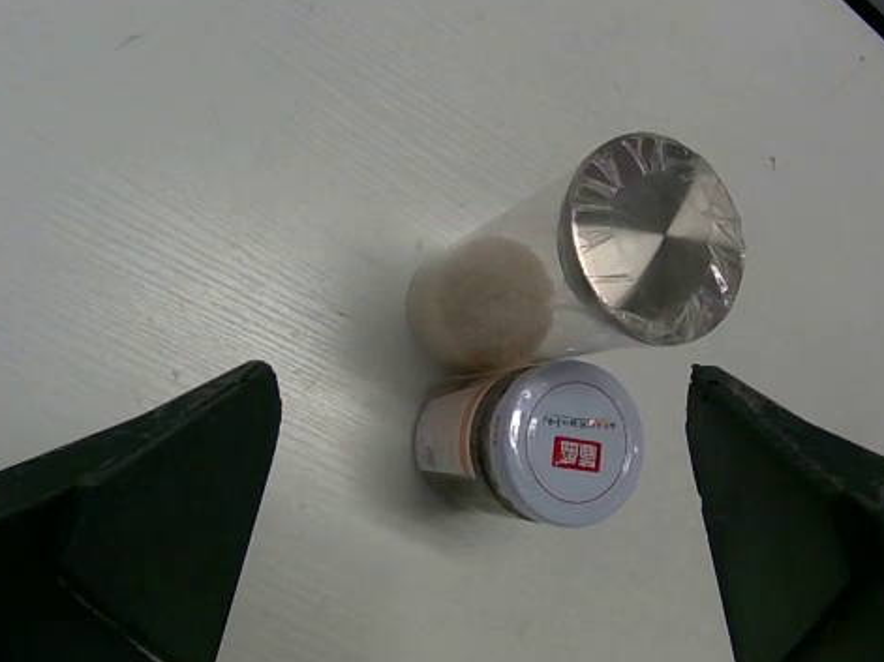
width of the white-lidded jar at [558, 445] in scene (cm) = 5.4
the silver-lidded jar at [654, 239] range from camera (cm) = 23.0
